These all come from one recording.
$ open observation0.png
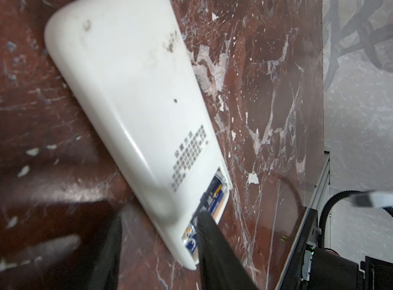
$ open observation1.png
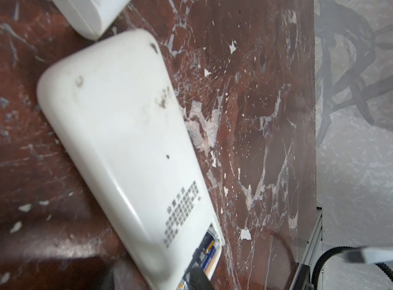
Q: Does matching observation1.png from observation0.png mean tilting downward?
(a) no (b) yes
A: (a)
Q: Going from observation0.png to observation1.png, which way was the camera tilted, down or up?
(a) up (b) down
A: (a)
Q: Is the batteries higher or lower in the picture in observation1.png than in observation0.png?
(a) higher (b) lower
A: (b)
